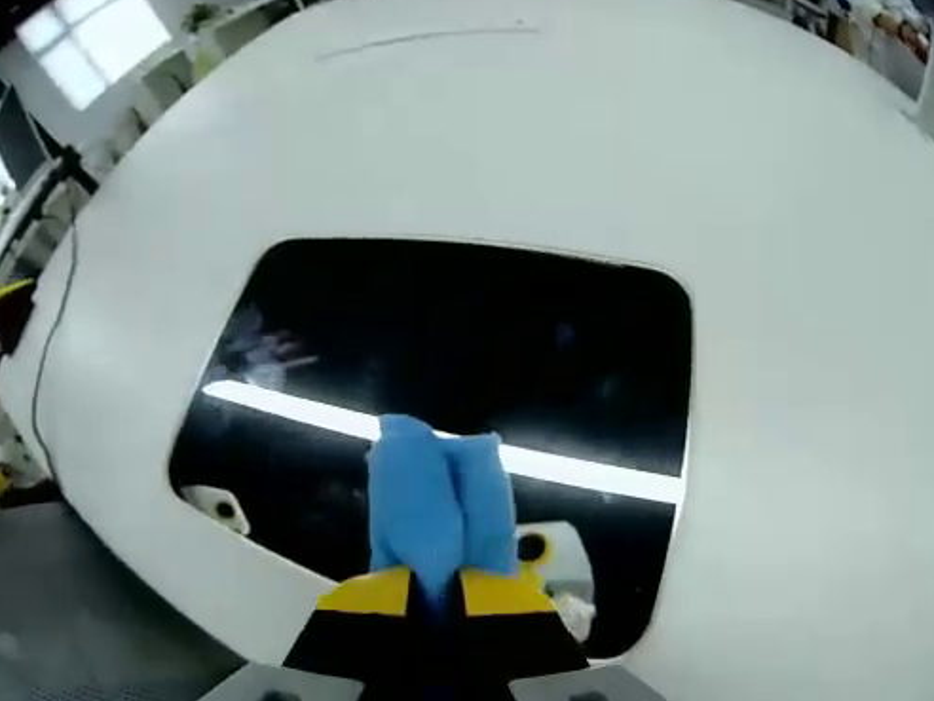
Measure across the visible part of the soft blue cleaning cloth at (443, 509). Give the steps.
True size ≈ 4.2 cm
Opposite edges: (371, 512), (513, 508)
Size in pixels = √((513 − 371)² + (512 − 508)²) = 142 px
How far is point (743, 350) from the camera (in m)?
0.128
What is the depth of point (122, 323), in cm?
25.7
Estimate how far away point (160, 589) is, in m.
0.159
